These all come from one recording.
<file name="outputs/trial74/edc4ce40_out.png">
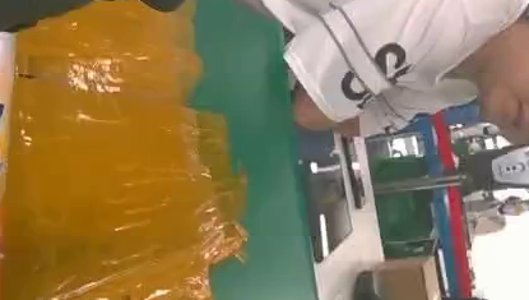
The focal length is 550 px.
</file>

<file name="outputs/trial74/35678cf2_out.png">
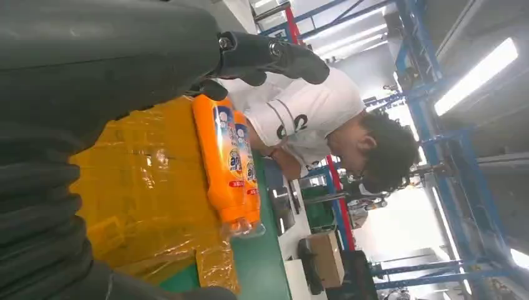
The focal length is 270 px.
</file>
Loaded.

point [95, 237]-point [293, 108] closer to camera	point [95, 237]
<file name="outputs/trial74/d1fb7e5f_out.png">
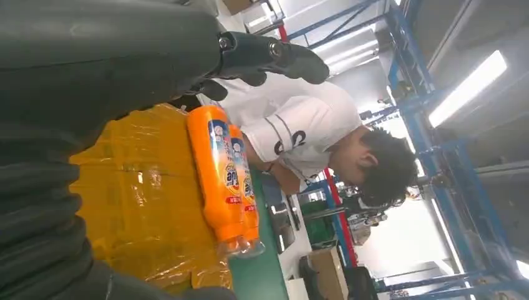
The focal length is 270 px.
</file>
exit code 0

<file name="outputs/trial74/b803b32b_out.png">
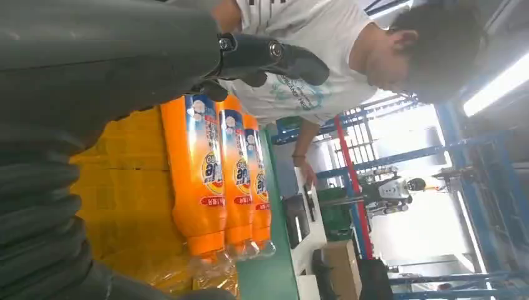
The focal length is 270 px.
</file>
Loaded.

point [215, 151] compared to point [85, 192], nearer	point [85, 192]
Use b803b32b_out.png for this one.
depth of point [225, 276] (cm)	46.1
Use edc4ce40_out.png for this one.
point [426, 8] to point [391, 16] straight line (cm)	4.7
